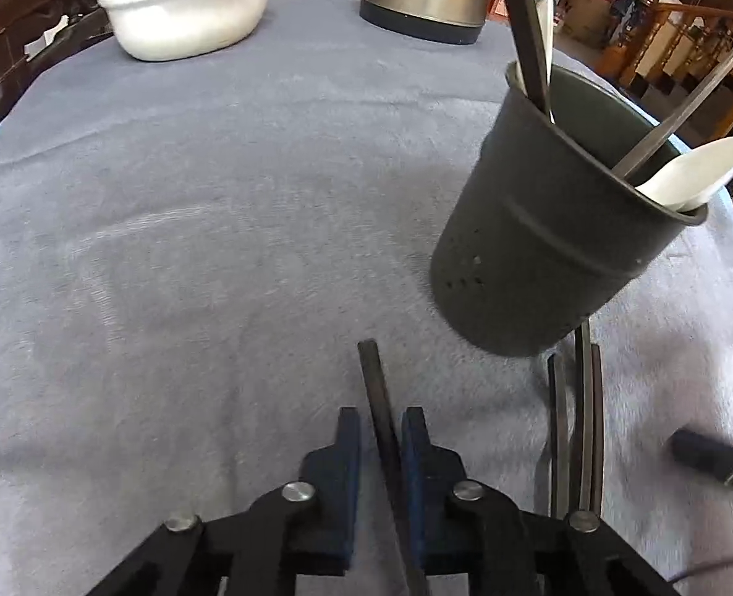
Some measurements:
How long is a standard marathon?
About 42.2 kilometres
Depth check: which is nearer the camera, the spot at [405, 374] or the spot at [162, 51]? Answer in a sentence.
Of the spot at [162, 51] and the spot at [405, 374], the one nearer the lens is the spot at [405, 374].
Which is closer to where the photo was taken from, the dark grey utensil holder at [538, 243] or the single dark chopstick at [374, 380]? Answer in a sentence.
The dark grey utensil holder at [538, 243] and the single dark chopstick at [374, 380] differ in depth, and the closer of them is the dark grey utensil holder.
How far away from the viewer does the spot at [324, 427] sit? No need to be exact. Answer in a sentence.
The spot at [324, 427] sits 126 millimeters from the camera.
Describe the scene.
A grey cloth covers a surface that holds a dark bucket-shaped container with utensils in it, and several thin dark sticks lie nearby. A black gripper reaches in from the bottom around one of the sticks. A white container and the base of a metallic object are visible at the top, with wooden railings in the background.
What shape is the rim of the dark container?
Round
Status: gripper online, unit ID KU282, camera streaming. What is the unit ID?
KU282
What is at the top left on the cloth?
It is a white bowl-like container, partly cut off by the top edge.
